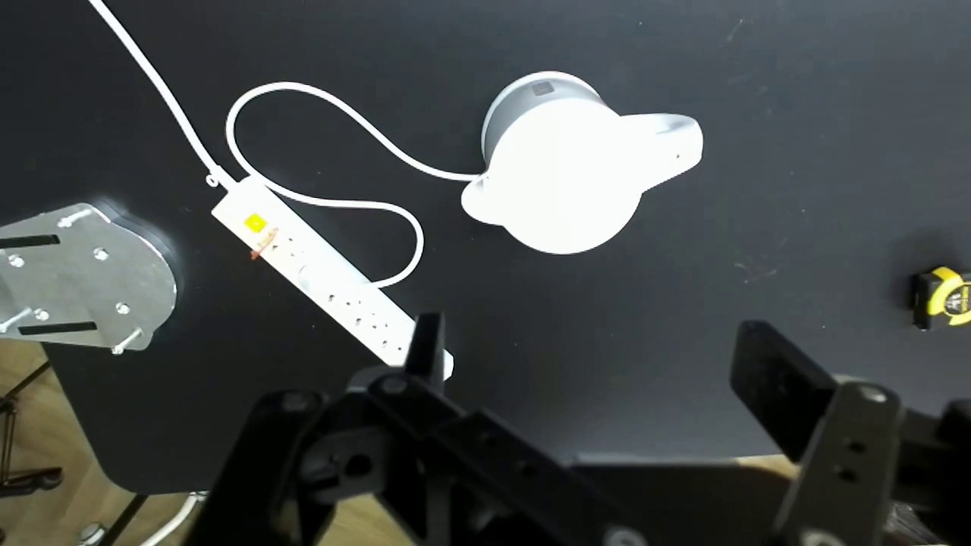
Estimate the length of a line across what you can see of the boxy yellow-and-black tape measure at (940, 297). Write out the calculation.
Physical size: about 5.7 cm
Opposite edges: (940, 266), (940, 317)
Size in pixels = 317 - 266 = 51 px
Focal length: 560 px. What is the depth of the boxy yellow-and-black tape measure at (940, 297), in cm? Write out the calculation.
Depth = focal length * physical size / size in pixels = 560 * 5.7 / 51 = 62.6 cm
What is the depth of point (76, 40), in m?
0.556
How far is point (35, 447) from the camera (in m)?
1.738
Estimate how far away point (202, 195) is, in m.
0.621
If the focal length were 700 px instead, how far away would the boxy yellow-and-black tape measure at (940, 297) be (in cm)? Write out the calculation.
Depth = focal length * physical size / size in pixels = 700 * 5.7 / 51 = 78.2 cm
